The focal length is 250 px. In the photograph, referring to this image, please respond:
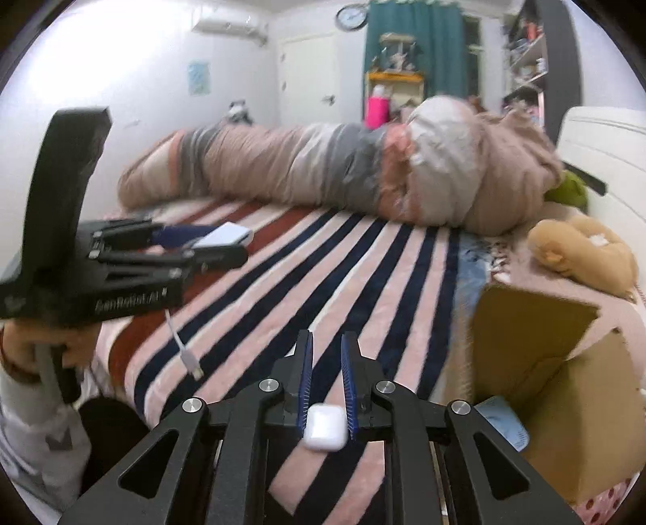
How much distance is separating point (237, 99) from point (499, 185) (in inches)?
118.14

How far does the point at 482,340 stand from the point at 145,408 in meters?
0.398

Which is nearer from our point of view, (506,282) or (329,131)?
(506,282)

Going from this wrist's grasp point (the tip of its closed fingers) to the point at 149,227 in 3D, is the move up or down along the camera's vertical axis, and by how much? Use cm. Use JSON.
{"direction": "up", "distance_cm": 7.5}

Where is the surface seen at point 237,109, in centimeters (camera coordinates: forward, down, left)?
(205.7, -173.1, 88.4)

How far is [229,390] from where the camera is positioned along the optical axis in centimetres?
26.3

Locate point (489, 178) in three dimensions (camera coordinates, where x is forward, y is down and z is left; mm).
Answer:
(442, -221, -381)

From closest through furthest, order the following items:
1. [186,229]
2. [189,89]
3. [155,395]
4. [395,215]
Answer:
[186,229] < [155,395] < [395,215] < [189,89]

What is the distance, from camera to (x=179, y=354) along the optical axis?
30.0 centimetres

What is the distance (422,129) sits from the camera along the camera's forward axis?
484 millimetres

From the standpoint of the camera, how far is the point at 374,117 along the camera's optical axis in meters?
2.167

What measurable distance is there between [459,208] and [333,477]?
594 mm

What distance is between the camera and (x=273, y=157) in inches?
24.68

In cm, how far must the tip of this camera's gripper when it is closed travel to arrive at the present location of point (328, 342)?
20.8

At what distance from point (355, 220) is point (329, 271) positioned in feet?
0.809

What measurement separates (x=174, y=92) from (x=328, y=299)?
104.21 inches

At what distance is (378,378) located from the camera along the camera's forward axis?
0.278ft

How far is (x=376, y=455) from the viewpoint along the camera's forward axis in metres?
0.202

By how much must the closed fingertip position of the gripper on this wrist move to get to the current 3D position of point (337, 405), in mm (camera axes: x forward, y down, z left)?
(124, 109, -16)

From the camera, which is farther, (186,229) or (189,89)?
(189,89)

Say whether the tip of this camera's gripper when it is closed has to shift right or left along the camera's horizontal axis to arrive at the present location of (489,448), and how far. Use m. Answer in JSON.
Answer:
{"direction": "right", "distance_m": 0.047}

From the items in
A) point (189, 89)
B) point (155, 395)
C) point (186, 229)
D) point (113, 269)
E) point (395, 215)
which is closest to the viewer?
point (113, 269)

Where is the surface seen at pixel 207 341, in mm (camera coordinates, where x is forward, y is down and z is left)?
(322, 94, 165)

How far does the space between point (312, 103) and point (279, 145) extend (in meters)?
2.856

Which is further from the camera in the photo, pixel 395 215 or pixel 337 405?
pixel 395 215

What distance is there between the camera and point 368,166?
1.884ft

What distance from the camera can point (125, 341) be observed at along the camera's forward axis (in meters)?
0.305
